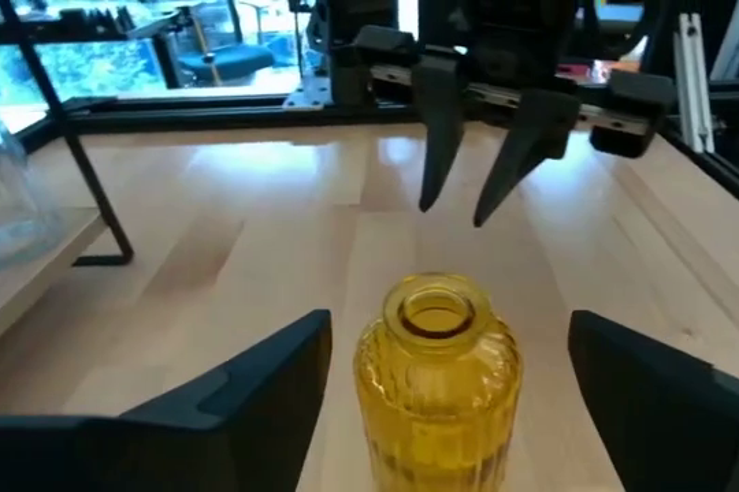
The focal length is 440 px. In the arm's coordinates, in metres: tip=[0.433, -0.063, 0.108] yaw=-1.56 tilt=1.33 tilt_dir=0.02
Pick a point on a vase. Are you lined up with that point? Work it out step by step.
Vase: at (437, 369)
Where the gripper would land if lowered vertically: (446, 381)
Error right in the picture ≈ -0.002 m
Error up in the picture ≈ 0.003 m
Picture right, in the arm's axes = (cos(yaw), sin(yaw)) = (cos(-1.56), sin(-1.56)) = (0.011, -1.000)
Picture up, in the arm's axes = (-sin(yaw), cos(yaw)) = (1.000, 0.011)
Move = error right × picture right + error up × picture up = -0.002 × (0.011, -1.000) + 0.003 × (1.000, 0.011) = (0.003, 0.002) m
New position = tip + move = (0.433, -0.063) + (0.003, 0.002) = (0.436, -0.061) m
Distance to move = √(0.003² + 0.002²) = 0.004 m
Lined up (within 0.02 m)? 0.004 < 0.02, so yes
